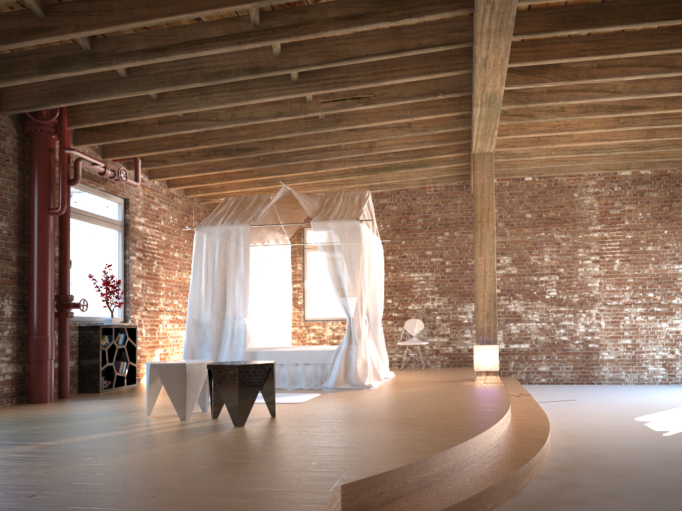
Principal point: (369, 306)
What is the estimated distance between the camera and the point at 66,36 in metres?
4.79

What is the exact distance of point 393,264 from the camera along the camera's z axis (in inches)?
427

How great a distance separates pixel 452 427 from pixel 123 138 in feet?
18.1

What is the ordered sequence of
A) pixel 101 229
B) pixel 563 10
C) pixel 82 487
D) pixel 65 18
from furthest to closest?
pixel 101 229 > pixel 563 10 > pixel 65 18 > pixel 82 487

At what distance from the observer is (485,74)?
5524 millimetres

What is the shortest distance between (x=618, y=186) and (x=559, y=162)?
1.29 metres

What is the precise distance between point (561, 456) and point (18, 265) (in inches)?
231

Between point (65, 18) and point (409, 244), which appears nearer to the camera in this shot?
point (65, 18)

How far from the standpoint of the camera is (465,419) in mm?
4779

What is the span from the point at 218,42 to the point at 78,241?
3.69 metres

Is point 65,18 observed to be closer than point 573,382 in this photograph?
Yes

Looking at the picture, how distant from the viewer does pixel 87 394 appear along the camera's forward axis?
7195mm

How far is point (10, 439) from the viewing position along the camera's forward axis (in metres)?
4.24

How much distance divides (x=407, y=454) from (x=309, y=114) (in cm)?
469

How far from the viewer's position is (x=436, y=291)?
421 inches

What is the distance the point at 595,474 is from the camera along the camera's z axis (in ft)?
13.7

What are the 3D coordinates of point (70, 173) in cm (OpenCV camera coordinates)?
(-353, -156, 690)

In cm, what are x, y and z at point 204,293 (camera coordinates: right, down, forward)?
(-214, -16, 758)

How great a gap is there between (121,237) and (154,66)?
128 inches

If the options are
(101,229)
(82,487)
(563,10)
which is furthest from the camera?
(101,229)

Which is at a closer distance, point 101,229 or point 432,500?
point 432,500

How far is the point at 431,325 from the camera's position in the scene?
10.7 meters

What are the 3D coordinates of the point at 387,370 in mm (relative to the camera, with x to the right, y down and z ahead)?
(252, 935, 8570)
